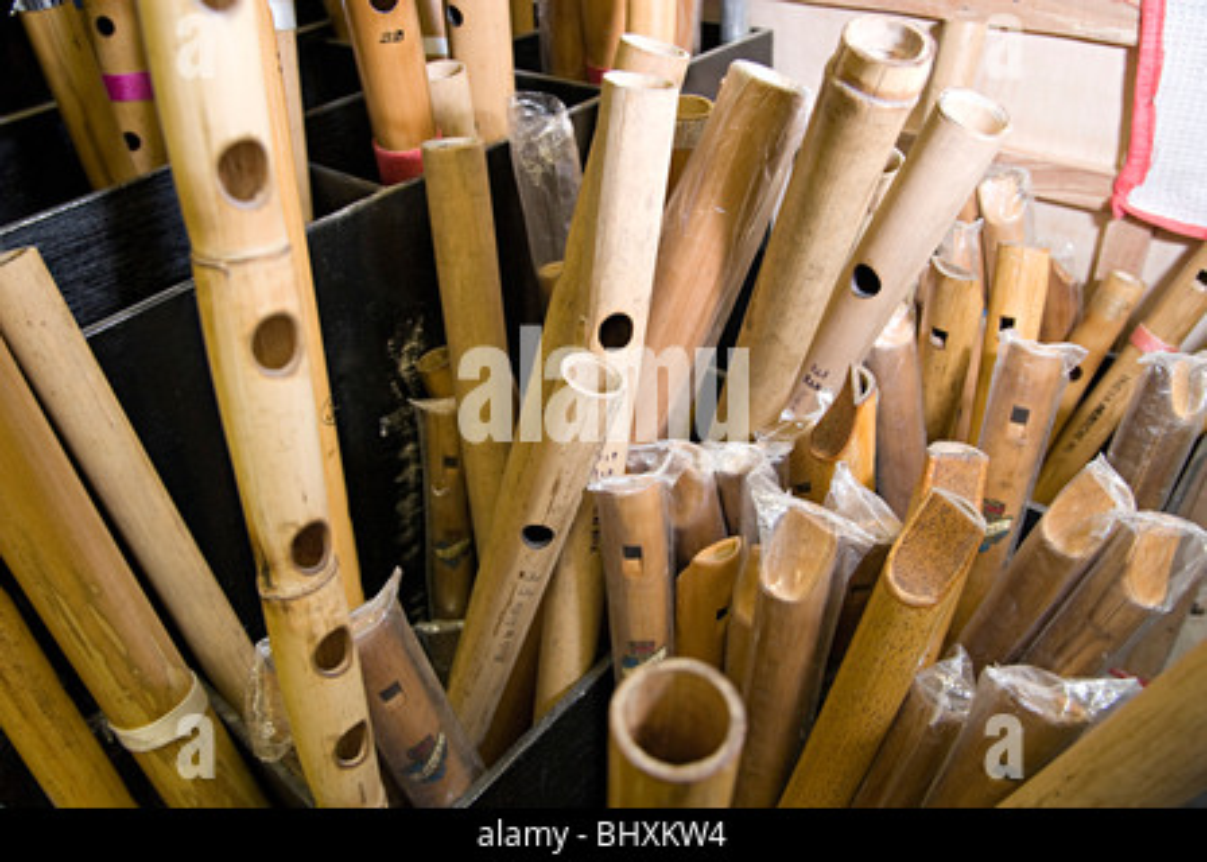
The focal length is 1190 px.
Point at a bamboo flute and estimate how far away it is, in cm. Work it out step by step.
Location: (607, 327)
Edge pixels: (548, 699), (634, 74)
Size in the image = √((634 − 548)² + (699 − 74)²) = 631 px
Physical size ≈ 27.6 cm
Depth = focal length × physical size / size in the image = 1190 × 27.6 / 631 = 52.1 cm
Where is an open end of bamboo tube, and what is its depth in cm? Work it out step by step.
Location: (677, 720)
Edge pixels: (610, 709), (744, 734)
Size in the image = √((744 − 610)² + (734 − 709)²) = 136 px
Physical size ≈ 4.4 cm
Depth = focal length × physical size / size in the image = 1190 × 4.4 / 136 = 38.5 cm
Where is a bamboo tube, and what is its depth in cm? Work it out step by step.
Location: (831, 200)
Edge pixels: (755, 426), (895, 22)
Size in the image = √((895 − 755)² + (426 − 22)²) = 428 px
Physical size ≈ 18.9 cm
Depth = focal length × physical size / size in the image = 1190 × 18.9 / 428 = 52.5 cm
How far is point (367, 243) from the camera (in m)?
0.677
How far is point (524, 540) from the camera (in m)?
0.578
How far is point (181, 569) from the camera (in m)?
0.600
